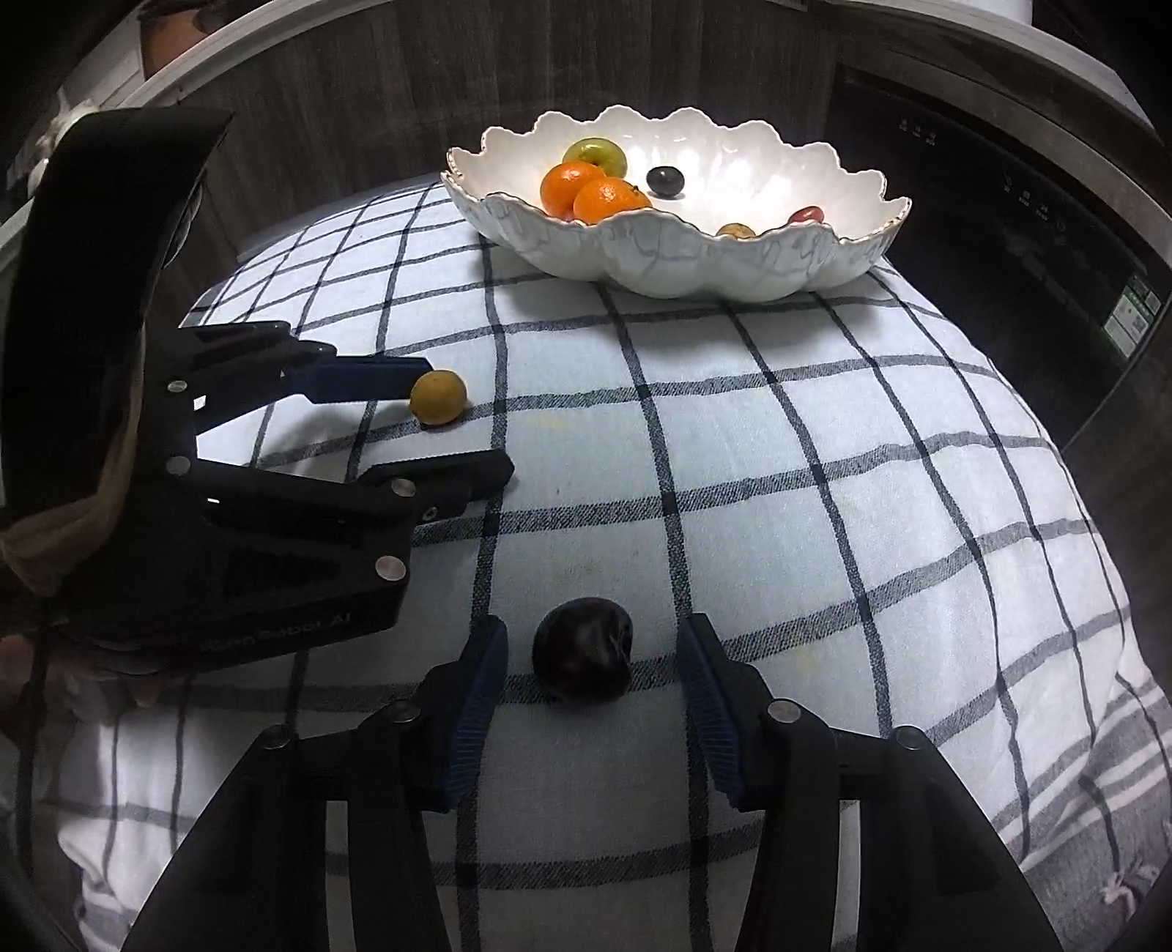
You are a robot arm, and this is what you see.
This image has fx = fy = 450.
> What's the straight distance from the white scalloped bowl at (665, 249) over to the dark round fruit at (584, 639)?
(A) 7.2 cm
(B) 14.0 cm
(B) 14.0 cm
> Does the dark round fruit at (584, 639) measure less than 4.1 cm from side to side?
(A) Yes
(B) No
(A) Yes
> Depth estimate for the dark round fruit at (584, 639), please.
(A) 10.7 cm
(B) 21.7 cm
(A) 10.7 cm
